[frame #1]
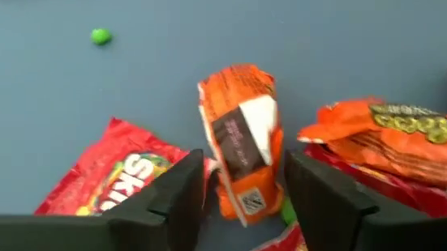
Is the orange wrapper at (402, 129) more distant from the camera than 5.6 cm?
yes
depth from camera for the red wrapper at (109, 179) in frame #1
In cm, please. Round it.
about 13 cm
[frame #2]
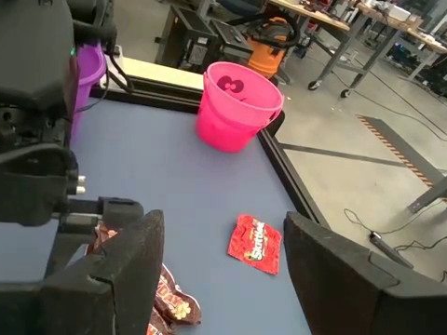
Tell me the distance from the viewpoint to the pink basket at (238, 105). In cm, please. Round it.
about 49 cm
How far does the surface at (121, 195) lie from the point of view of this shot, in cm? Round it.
about 40 cm
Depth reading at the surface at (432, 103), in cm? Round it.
about 556 cm
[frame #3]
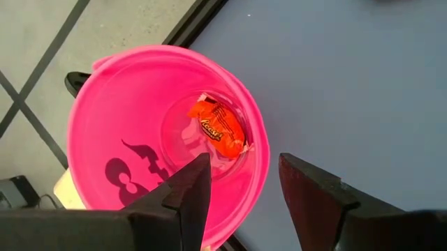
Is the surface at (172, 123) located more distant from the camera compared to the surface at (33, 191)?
no
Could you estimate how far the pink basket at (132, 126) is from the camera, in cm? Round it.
about 22 cm
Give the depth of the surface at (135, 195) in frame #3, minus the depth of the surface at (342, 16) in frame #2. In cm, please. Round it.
-339 cm
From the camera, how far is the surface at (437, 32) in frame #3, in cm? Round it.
about 20 cm
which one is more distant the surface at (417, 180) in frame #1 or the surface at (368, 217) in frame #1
the surface at (417, 180) in frame #1
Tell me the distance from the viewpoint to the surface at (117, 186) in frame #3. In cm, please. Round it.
about 20 cm
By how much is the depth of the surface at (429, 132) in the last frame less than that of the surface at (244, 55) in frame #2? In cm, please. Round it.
199 cm
